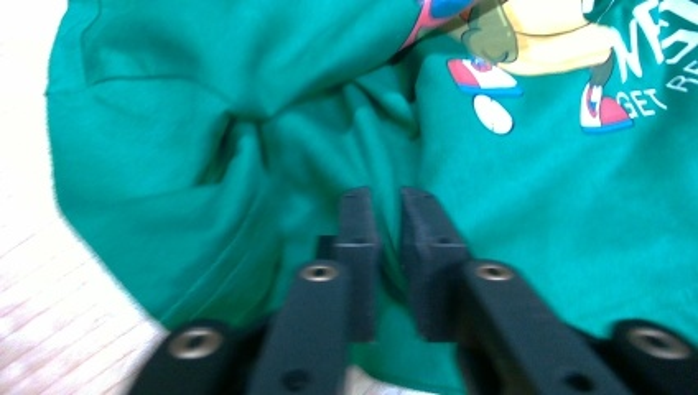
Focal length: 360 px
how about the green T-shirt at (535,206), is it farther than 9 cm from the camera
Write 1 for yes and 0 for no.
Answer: 1
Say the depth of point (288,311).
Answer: ~6.1 cm
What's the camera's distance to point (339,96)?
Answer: ~15.6 cm
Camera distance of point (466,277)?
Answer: ~7.0 cm
